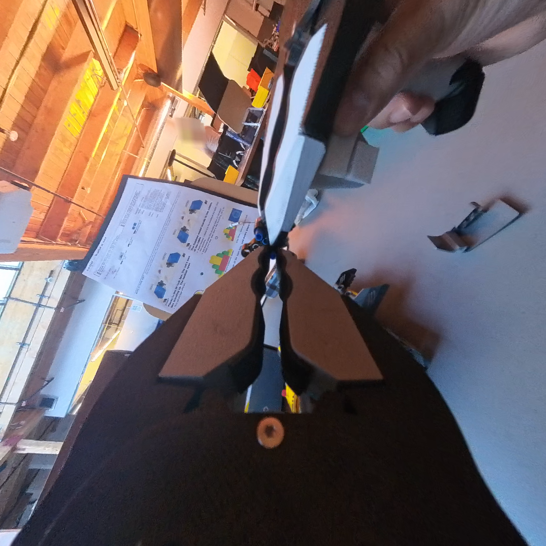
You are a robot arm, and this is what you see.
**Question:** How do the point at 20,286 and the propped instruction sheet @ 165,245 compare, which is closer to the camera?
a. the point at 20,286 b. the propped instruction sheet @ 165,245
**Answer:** b

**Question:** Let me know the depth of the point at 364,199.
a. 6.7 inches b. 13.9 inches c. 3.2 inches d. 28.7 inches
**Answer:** b

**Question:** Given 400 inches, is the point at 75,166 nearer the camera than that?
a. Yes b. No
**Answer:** a

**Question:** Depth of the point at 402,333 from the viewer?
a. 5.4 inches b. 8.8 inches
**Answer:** b

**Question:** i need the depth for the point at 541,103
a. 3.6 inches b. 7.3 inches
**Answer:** b

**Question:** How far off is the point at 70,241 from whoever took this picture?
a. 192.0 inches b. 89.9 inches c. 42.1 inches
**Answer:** a

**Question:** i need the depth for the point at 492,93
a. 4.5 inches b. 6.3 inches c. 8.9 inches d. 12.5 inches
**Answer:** c

